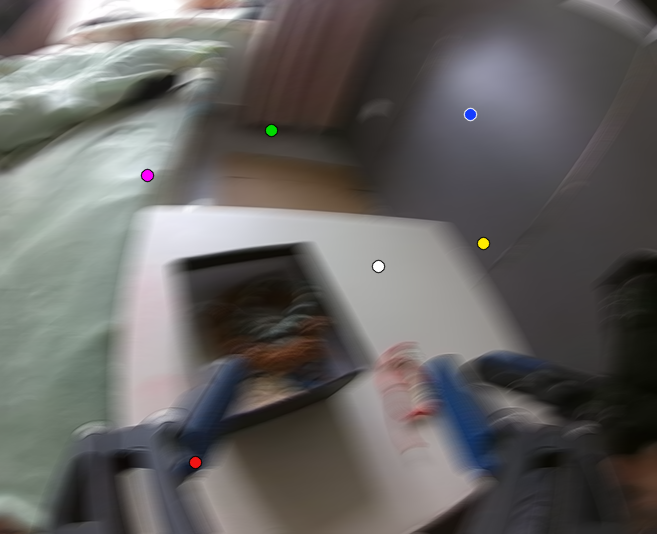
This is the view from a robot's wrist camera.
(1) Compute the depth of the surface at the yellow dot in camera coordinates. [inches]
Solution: roughly 28.5 inches
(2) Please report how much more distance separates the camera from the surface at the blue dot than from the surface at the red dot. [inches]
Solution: roughly 26.6 inches
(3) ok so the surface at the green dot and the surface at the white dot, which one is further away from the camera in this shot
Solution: the surface at the green dot
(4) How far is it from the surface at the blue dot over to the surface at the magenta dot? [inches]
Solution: roughly 35.2 inches
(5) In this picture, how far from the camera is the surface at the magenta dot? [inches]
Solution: roughly 12.8 inches
